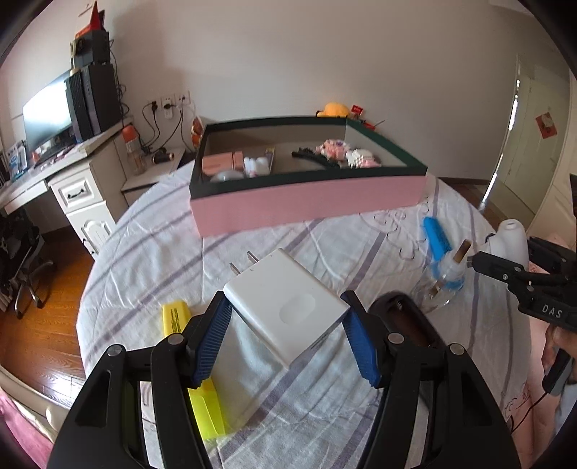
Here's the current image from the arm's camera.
[INFO] the box at x=306, y=202 depth (from camera): 22.2 cm.
[INFO] pixel x=162, y=402 z-depth: 4.2 cm.
[INFO] farther item, the charger at x=289, y=306 vs pixel x=267, y=101: Pixel x=267, y=101.
[INFO] pixel x=460, y=339 camera distance: 12.8 cm.
[INFO] pixel x=447, y=214 observed depth: 25.2 cm.
[INFO] depth gap pixel x=410, y=115 vs pixel x=258, y=154: 94.5 cm.
[INFO] true distance the box at x=306, y=202 to the charger at x=289, y=306: 14.4 cm.
